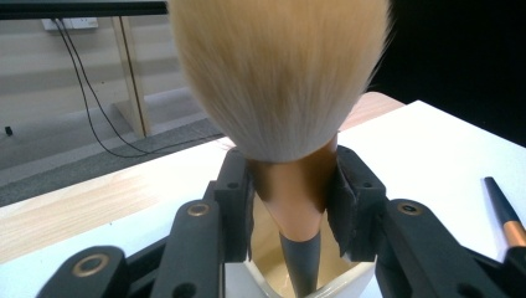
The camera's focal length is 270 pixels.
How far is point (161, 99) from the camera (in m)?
1.497
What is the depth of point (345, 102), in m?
0.064
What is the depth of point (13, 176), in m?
1.148
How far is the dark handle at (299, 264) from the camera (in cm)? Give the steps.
Real size ≈ 1.3 cm
Endpoints: (287, 266), (318, 263)
Size in pixels = sqrt((318 - 287)^2 + (266 - 263)^2) = 31 px
Depth = focal length * real size / size in pixels = 270 * 1.3 / 31 = 11.3 cm
